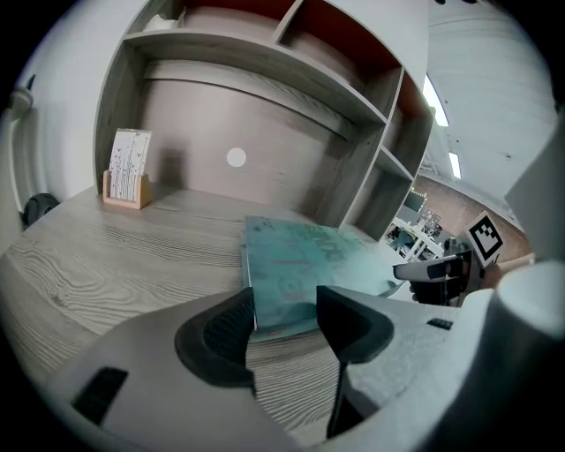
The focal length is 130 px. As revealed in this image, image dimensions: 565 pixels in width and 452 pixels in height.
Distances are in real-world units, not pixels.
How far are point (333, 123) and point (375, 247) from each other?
0.423 metres

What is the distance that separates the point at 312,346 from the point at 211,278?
0.453 feet

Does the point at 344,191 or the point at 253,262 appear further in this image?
the point at 344,191

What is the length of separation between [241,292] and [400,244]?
120.05 inches

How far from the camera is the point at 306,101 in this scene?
10.50 inches

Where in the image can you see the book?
[300, 265]

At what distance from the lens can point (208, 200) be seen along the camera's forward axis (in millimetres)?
298

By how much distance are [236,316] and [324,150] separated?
1.404ft

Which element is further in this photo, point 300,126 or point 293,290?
point 300,126

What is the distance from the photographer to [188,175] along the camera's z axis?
296mm

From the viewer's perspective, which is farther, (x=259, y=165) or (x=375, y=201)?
(x=375, y=201)

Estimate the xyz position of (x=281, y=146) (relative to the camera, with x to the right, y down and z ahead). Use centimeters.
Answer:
(-1.0, -21.0, 32.6)

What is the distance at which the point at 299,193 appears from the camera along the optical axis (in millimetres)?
414

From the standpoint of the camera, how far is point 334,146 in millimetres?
360

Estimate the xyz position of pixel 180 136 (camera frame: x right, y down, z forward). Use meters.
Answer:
(-0.257, -0.217, 0.242)

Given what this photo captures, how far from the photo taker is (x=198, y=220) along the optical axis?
0.222m

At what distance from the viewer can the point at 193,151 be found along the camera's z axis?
0.893ft

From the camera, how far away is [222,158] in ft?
0.995
